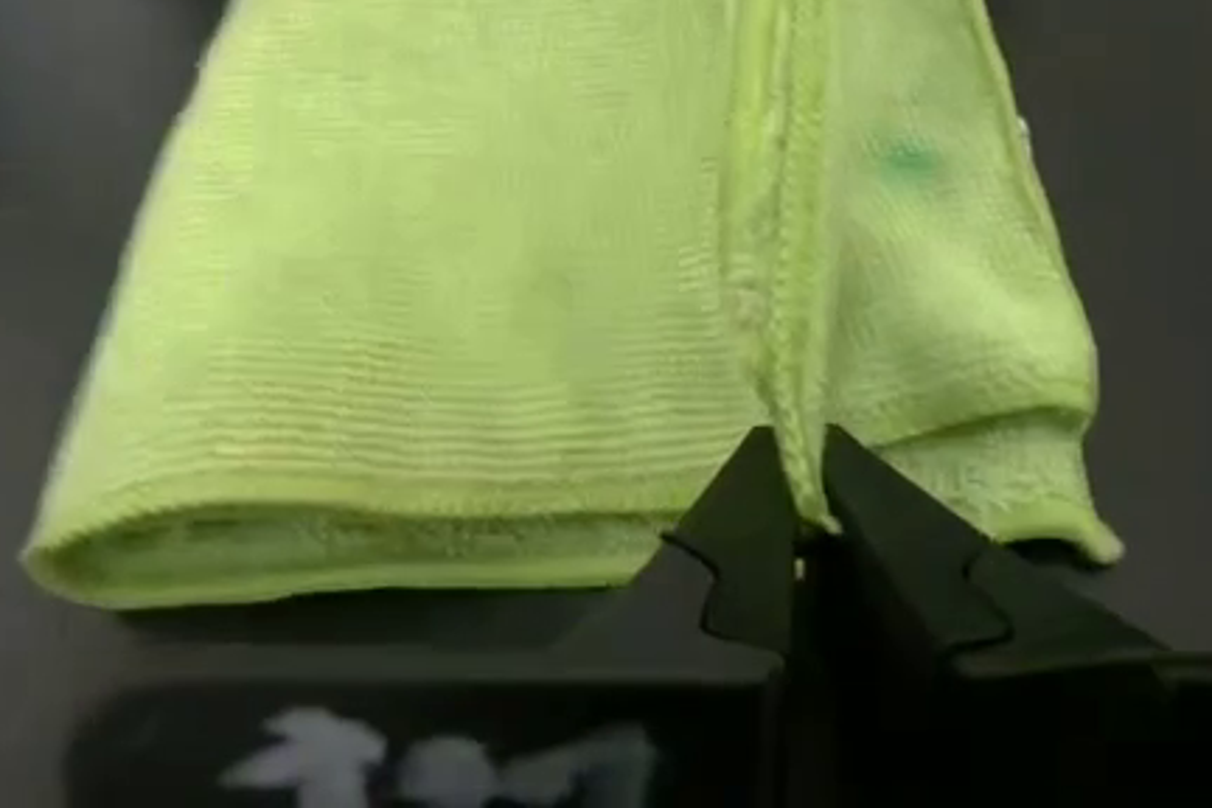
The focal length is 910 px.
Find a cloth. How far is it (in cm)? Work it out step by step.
Location: (593, 209)
Opposite edges: (145, 208), (1030, 167)
Span in the image = sqrt((1030 - 145)**2 + (208 - 167)**2) = 886 px
True span ~ 13.7 cm
Depth = focal length * true span / span in the image = 910 * 13.7 / 886 = 14.1 cm
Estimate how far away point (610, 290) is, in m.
0.135
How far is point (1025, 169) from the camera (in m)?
0.143
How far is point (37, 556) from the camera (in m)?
0.113
